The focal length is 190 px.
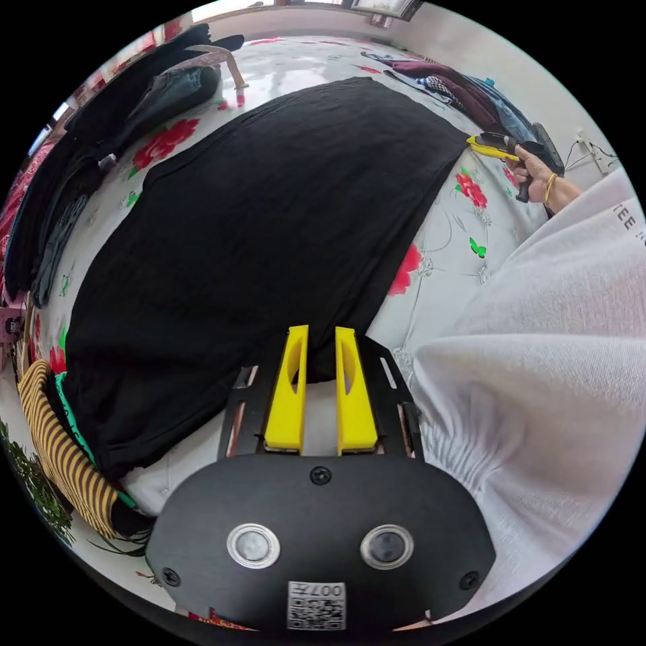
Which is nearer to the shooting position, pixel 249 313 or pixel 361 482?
pixel 361 482

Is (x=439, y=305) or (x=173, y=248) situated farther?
(x=439, y=305)

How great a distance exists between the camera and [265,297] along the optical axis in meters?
0.178

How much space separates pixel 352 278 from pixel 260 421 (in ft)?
0.523

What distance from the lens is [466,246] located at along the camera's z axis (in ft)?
0.719

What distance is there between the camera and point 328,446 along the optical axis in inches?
7.36

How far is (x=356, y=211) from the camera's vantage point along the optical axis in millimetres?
194

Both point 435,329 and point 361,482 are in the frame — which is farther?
point 435,329

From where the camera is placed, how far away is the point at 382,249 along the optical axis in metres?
0.195

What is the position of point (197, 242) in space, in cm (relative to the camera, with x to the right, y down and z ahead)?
(-13.3, -9.0, 15.9)

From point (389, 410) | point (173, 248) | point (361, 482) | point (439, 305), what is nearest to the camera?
point (361, 482)

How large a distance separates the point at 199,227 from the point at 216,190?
0.055m

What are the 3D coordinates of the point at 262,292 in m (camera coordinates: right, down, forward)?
(-0.062, -0.036, 0.177)

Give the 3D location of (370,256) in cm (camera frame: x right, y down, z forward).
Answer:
(4.9, -7.7, 19.1)

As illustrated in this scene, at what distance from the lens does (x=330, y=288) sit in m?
0.186

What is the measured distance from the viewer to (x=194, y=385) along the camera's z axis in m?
0.166

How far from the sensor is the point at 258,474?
0.044 meters

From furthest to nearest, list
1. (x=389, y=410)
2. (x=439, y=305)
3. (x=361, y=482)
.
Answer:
(x=439, y=305) → (x=389, y=410) → (x=361, y=482)

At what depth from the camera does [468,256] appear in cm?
21.8

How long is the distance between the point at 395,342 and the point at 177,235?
271mm

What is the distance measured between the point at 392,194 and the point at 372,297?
0.488 ft

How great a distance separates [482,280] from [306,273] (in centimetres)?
25.2

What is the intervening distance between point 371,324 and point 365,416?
13.9 centimetres
